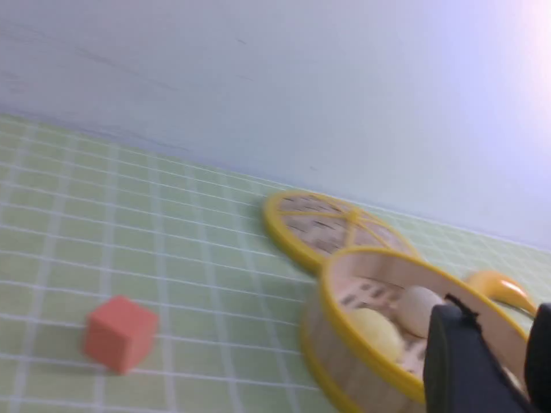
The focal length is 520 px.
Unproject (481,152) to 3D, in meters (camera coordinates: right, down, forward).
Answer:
(0.339, -0.089, 0.842)

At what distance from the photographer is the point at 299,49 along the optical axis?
69.2 centimetres

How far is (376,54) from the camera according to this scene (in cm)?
71.8

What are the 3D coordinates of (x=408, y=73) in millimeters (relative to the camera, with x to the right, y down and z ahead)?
(191, -192, 743)

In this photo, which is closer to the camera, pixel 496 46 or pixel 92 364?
pixel 92 364

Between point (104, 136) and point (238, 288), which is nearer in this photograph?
point (238, 288)

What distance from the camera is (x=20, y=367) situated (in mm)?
347

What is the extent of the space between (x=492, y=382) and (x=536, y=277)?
2.826ft

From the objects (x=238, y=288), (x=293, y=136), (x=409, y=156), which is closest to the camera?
(x=238, y=288)

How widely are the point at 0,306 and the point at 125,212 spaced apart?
191 millimetres

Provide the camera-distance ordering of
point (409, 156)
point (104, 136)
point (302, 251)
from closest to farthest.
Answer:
point (302, 251), point (104, 136), point (409, 156)

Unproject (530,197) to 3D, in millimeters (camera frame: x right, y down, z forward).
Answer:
(455, -17, 913)

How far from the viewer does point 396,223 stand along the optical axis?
0.824 m

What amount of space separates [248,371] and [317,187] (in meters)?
0.439

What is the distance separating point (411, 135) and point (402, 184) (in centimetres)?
8.9

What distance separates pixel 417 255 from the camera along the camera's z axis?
699 millimetres

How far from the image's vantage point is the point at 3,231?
18.18 inches

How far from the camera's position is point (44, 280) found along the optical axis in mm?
425

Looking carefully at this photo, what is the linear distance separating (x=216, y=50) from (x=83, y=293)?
1.219ft

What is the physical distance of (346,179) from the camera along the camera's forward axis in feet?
2.684

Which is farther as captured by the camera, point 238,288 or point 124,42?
point 124,42

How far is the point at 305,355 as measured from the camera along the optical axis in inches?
17.69

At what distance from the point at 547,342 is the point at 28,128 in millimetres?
670
